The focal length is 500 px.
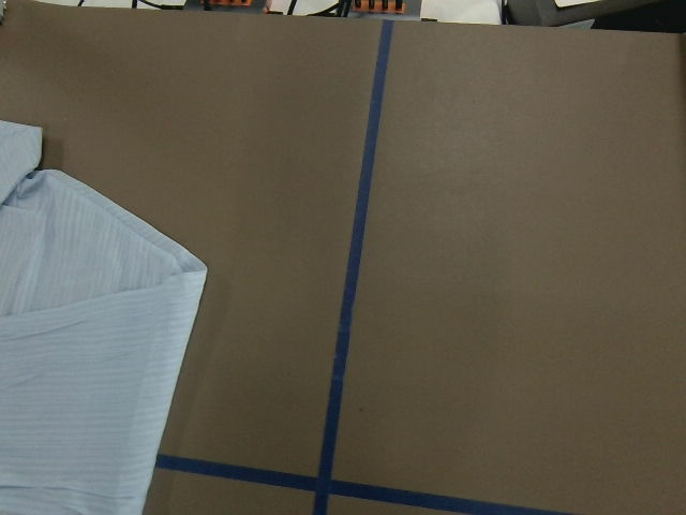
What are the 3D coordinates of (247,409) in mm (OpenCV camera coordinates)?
(-76, 119, 385)

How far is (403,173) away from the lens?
1.380 ft

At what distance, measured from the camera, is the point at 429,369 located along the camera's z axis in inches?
15.01

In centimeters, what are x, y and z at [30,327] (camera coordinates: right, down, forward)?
(-26.3, 6.0, 41.5)

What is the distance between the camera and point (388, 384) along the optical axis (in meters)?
0.38

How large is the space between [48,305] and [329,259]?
24.2cm

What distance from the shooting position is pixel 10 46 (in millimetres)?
482

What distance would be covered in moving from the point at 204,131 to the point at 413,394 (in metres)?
0.29

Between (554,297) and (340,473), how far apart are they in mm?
212

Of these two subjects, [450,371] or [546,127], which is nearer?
[450,371]

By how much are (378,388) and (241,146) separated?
238 millimetres

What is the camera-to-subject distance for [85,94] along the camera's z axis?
0.46 m

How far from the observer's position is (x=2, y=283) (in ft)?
1.40

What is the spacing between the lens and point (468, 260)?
0.40 meters

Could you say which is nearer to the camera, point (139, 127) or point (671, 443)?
point (671, 443)

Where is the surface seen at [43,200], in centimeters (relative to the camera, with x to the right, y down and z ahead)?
(-26.8, -5.0, 44.1)

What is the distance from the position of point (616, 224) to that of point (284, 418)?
11.96 inches

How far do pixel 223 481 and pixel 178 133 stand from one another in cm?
29.5

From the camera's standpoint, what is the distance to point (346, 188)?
0.42 metres

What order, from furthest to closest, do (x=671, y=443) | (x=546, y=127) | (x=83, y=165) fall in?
(x=83, y=165) > (x=546, y=127) > (x=671, y=443)

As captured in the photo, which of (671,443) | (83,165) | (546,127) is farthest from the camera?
(83,165)

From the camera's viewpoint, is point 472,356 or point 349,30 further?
point 349,30

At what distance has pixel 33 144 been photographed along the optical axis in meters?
0.45
